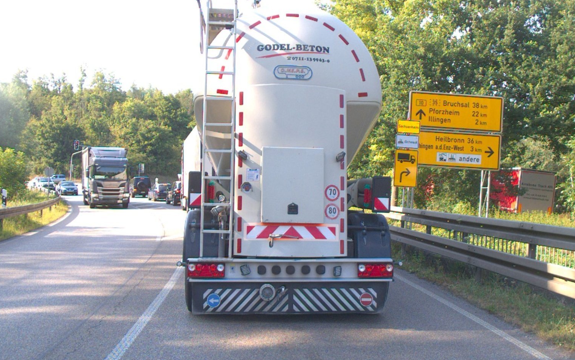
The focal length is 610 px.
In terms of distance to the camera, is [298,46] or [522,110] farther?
[522,110]

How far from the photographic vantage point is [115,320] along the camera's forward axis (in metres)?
7.02

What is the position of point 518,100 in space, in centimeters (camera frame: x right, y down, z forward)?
(904, -297, 2403)

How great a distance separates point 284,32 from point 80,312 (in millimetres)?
4116

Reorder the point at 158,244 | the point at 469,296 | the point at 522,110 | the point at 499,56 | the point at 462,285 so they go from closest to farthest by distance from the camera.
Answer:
the point at 469,296 < the point at 462,285 < the point at 158,244 < the point at 522,110 < the point at 499,56

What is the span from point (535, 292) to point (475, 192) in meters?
14.8

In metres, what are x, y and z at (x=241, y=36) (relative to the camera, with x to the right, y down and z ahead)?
(-0.57, -1.68, 7.59)

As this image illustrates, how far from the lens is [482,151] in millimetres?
17736

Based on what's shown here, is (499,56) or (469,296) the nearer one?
(469,296)

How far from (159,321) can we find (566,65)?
70.4 feet

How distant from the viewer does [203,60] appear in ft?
25.2

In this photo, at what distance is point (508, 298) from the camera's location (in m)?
8.37

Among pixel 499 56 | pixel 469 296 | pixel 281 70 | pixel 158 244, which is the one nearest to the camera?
pixel 281 70

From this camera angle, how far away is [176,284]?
9917mm

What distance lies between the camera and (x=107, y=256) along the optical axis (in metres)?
13.8

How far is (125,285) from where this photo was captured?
9.63 metres

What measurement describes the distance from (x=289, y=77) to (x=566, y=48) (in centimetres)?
2051

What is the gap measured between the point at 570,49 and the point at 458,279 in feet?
58.1

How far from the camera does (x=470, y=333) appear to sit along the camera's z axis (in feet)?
22.4

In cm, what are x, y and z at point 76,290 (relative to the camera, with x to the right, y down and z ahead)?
(-312, 155, 911)

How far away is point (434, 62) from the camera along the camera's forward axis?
23.8 meters

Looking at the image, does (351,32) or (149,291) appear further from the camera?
(149,291)

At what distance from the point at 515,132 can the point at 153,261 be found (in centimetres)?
1591
